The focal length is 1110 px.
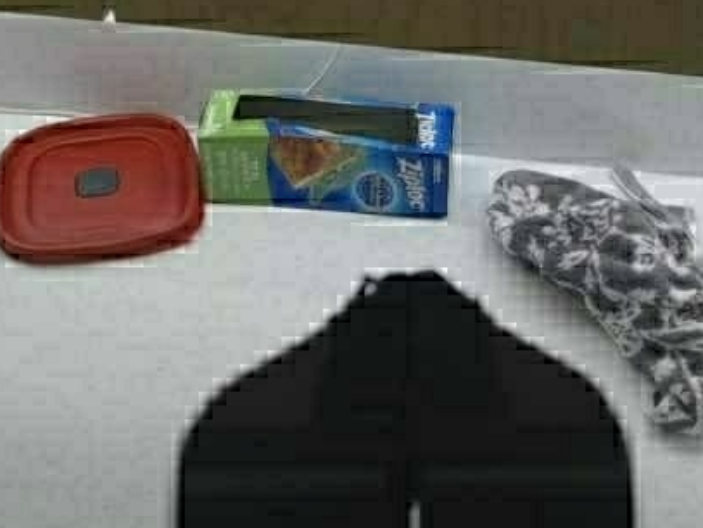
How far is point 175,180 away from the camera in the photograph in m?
0.844

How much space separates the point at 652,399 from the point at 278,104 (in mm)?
341

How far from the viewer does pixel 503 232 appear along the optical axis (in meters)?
0.772

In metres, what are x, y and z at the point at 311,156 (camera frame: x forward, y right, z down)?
(0.805, -0.028, -0.078)

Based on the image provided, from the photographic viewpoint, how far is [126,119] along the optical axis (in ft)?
2.910

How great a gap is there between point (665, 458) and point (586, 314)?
123 millimetres

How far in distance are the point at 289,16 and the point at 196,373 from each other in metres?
0.346

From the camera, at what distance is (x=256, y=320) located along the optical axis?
0.759 metres

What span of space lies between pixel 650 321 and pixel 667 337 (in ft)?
0.051

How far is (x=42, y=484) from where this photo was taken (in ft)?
2.206

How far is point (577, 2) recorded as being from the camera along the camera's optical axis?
405 mm

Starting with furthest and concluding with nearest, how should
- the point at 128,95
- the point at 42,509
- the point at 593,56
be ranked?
1. the point at 128,95
2. the point at 42,509
3. the point at 593,56

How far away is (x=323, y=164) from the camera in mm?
807

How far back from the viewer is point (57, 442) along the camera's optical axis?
2.273ft

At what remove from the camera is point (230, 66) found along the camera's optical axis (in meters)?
0.839

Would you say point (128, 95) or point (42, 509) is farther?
point (128, 95)

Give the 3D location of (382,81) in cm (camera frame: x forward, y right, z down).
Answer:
(83.5, 2.3, -13.7)

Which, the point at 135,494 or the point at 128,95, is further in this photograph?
the point at 128,95

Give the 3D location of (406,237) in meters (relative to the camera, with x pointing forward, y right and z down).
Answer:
(0.810, 0.040, -0.019)

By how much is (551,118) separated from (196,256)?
0.284 metres

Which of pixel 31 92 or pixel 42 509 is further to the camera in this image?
pixel 31 92

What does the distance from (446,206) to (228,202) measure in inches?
6.42

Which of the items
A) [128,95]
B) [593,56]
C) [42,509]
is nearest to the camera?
[593,56]
